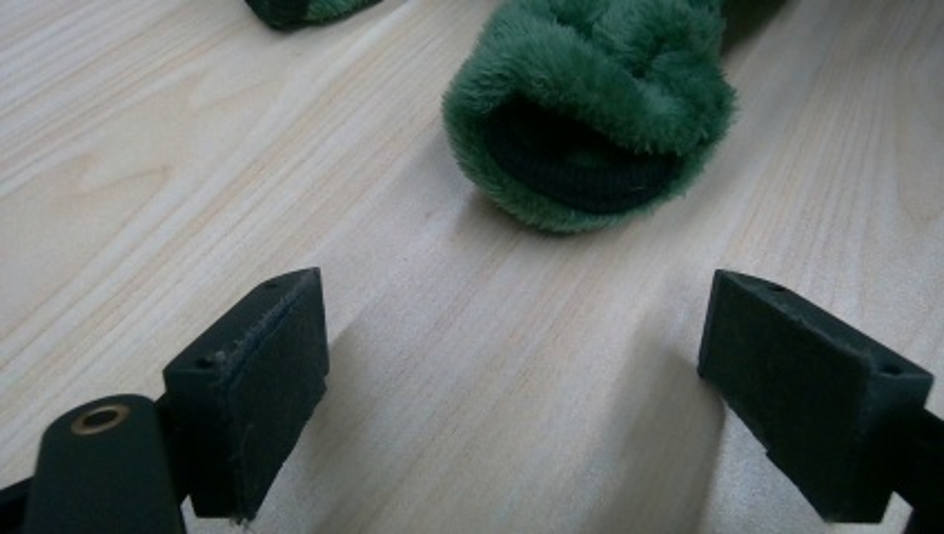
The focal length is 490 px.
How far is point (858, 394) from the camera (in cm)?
6.0
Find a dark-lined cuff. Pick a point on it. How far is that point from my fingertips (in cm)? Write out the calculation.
Where the fingertips would meet: pixel (513, 299), depth ≈ 11.4 cm
Dark-lined cuff: pixel (591, 123), depth ≈ 9.6 cm
Forward = object depth − fingertip depth = 9.6 − 11.4 = -1.8 cm
Right of the fingertips ≈ 1.4 cm
Down from the fingertips ≈ -3.6 cm
Distance = √(forward² + right² + down²) = √((-1.8)² + 1.4² + (-3.6)²) = 4.3 cm
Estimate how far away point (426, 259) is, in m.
0.115
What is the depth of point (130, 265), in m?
0.114
